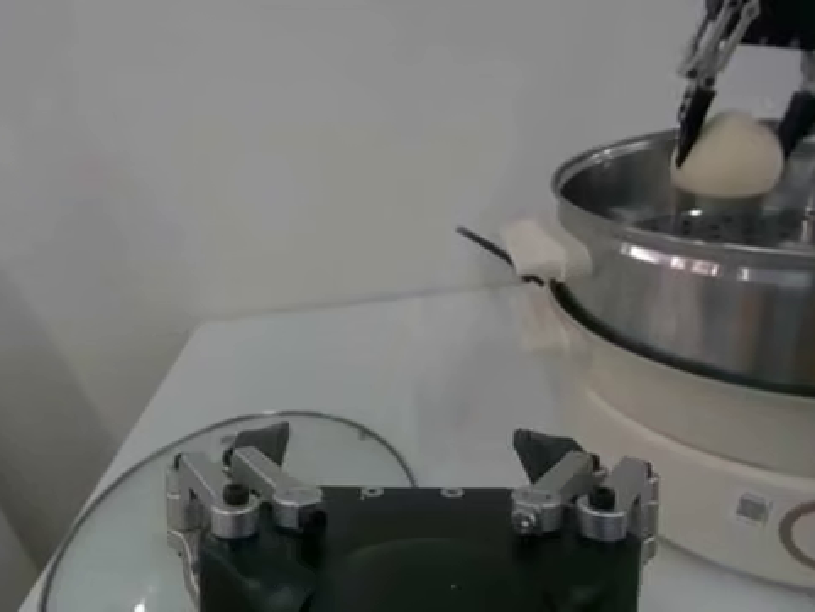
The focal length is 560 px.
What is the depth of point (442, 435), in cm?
50.0
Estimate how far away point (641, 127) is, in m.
0.65
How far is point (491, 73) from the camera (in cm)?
62.4
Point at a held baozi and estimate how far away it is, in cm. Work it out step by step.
Pixel: (729, 154)
Edges: (727, 112), (727, 198)
Apparent span = 198 - 112 = 86 px
Physical span ≈ 6.0 cm
Depth = focal length * physical span / apparent span = 560 * 6.0 / 86 = 39.1 cm
